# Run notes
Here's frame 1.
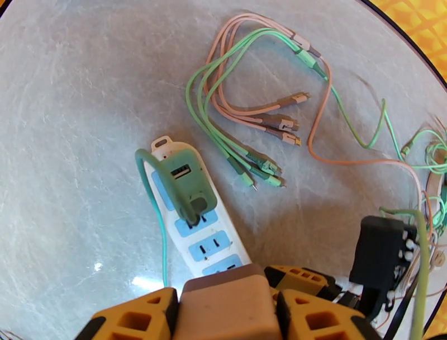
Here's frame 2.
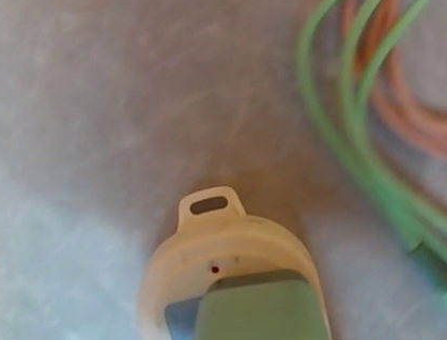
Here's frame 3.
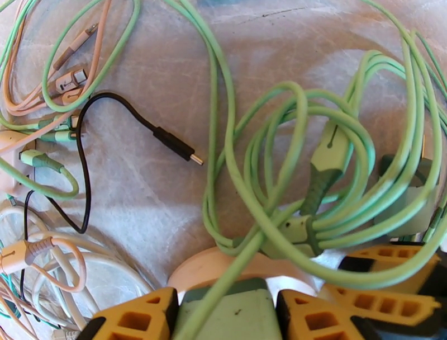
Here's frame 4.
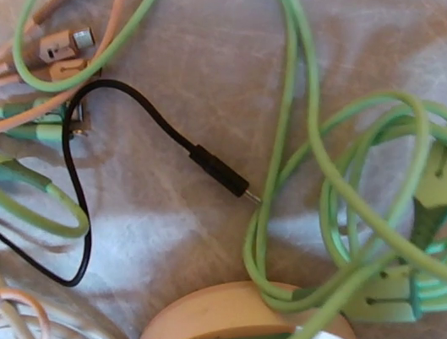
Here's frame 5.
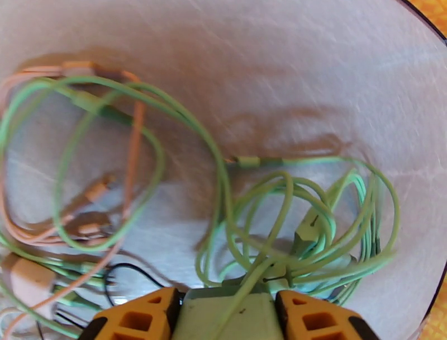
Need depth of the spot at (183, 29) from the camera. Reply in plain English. Its depth is about 12.8 cm.
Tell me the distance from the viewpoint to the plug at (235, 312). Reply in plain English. Somewhere near 7.7 cm.
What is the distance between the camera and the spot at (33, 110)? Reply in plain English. It's about 10.9 cm away.
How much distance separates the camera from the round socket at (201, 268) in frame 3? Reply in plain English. Close to 11.6 cm.
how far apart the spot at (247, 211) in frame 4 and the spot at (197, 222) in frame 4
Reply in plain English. approx 1.9 cm
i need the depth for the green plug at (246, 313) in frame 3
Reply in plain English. Estimated at 7.5 cm.
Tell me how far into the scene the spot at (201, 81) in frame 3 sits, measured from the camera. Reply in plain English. Its depth is about 11.2 cm.
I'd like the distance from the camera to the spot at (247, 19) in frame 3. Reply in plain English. 10.3 cm or so.
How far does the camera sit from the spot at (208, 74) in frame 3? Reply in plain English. I'd say 11.1 cm.
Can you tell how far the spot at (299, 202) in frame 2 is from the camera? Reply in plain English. That's 13.9 cm.
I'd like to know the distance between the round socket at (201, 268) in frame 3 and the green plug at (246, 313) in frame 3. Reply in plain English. Estimated: 4.6 cm.
